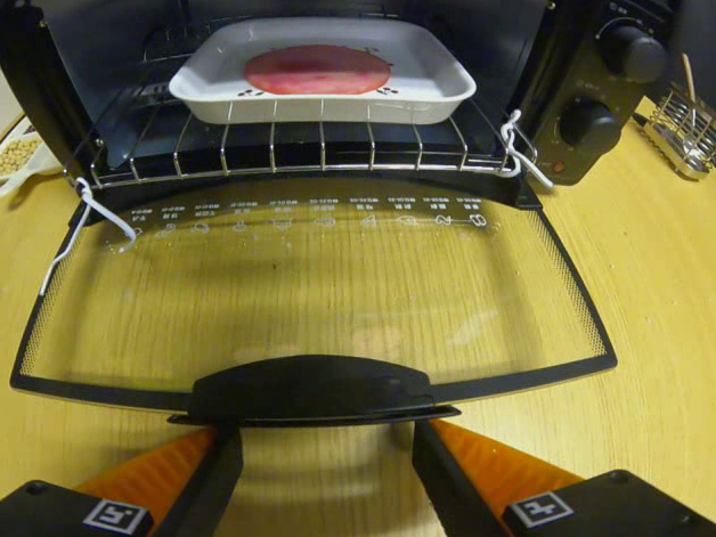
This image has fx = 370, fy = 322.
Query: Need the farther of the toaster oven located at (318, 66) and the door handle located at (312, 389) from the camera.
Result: The toaster oven.
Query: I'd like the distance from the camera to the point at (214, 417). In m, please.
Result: 0.117 m.
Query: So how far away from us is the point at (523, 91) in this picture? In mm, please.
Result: 173 mm.
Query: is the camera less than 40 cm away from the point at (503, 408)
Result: Yes.
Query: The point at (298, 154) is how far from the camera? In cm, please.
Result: 18.2 cm.
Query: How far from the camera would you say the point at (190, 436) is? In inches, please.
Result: 4.8 in.
